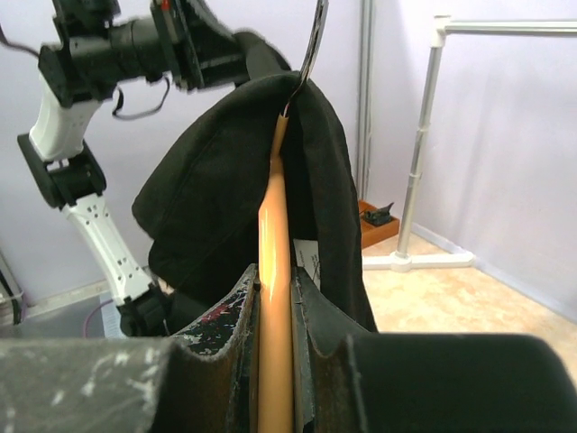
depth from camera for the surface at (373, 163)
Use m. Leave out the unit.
1.174
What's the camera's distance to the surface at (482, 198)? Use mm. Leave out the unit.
863
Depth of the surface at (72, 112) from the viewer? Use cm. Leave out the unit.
46.6
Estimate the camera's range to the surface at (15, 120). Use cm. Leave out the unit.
69.5
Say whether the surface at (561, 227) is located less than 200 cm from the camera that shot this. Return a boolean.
true
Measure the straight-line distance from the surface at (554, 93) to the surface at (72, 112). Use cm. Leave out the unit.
82.5
